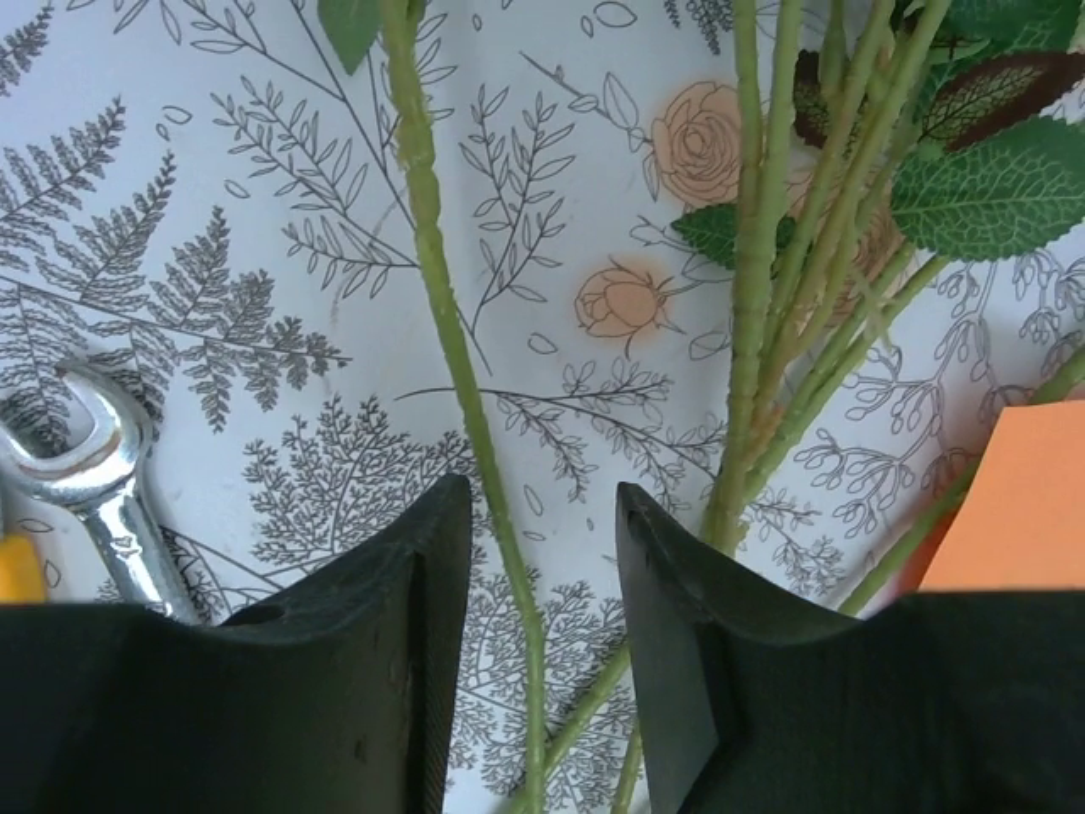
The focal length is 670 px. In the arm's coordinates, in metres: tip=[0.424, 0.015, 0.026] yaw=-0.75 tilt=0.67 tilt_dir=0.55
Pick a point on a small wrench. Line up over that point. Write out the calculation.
Small wrench: at (95, 492)
Spot straight below the gripper: (530, 472)
Error right in the picture ≈ -0.095 m
Error up in the picture ≈ 0.004 m
Picture right, in the arm's axes = (cos(yaw), sin(yaw)) = (cos(-0.75), sin(-0.75)) = (0.732, -0.682)
Picture up, in the arm's axes = (-sin(yaw), cos(yaw)) = (0.682, 0.732)
Move = error right × picture right + error up × picture up = -0.095 × (0.732, -0.682) + 0.004 × (0.682, 0.732) = (-0.067, 0.068) m
Goal = tip + move = (0.424, 0.015) + (-0.067, 0.068) = (0.357, 0.083) m
Length of the move = √((-0.067)² + 0.068²) = 0.095 m
Lined up already (within 0.02 m)? 0.095 ≥ 0.02, so no
